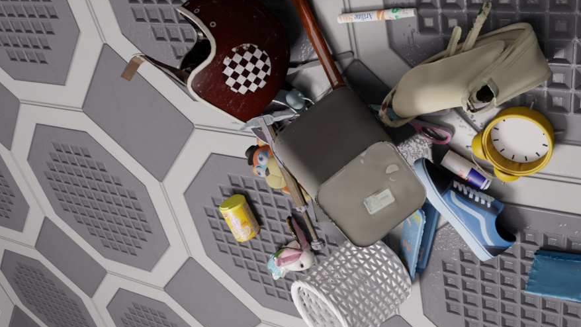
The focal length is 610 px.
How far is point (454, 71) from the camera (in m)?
0.857
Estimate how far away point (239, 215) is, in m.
1.458
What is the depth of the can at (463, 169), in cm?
110.1
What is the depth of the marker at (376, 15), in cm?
101.9
